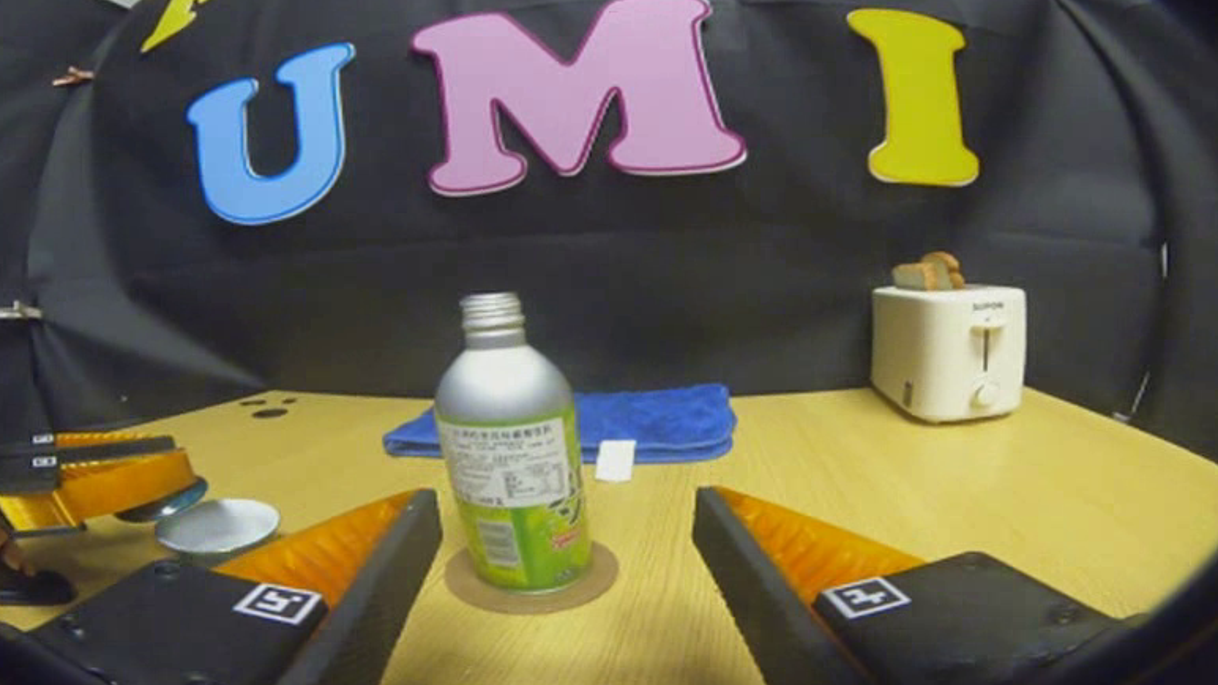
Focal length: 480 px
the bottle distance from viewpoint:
7.6 inches
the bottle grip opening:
2.4 inches
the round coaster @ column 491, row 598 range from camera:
8.5 inches
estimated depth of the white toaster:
13.6 inches
